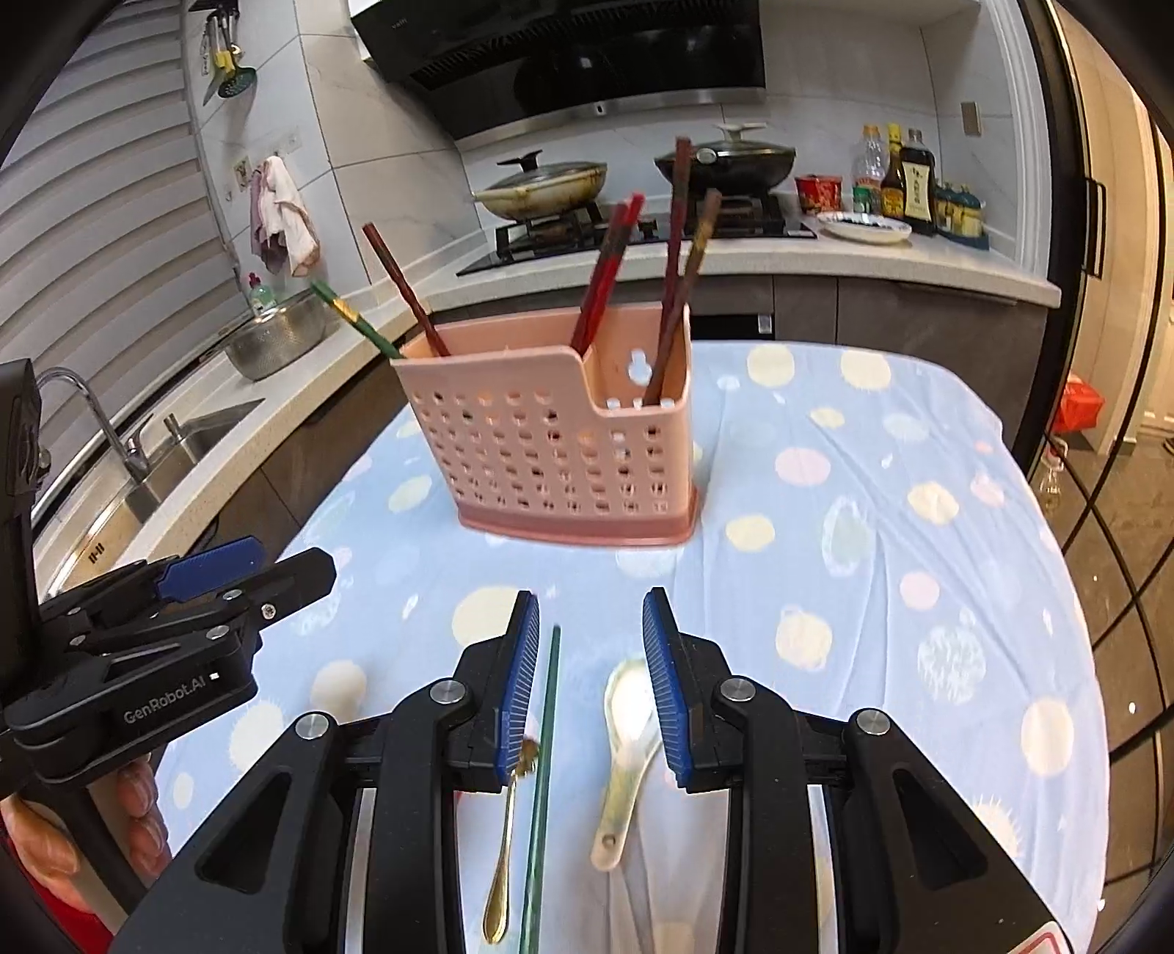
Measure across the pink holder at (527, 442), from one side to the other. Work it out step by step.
Real size ≈ 16.0 cm
Edges: (539, 311), (550, 540)
Size in pixels = √((550 - 539)² + (540 - 311)²) = 229 px
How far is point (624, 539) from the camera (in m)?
0.31
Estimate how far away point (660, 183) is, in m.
1.07
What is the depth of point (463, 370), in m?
0.25
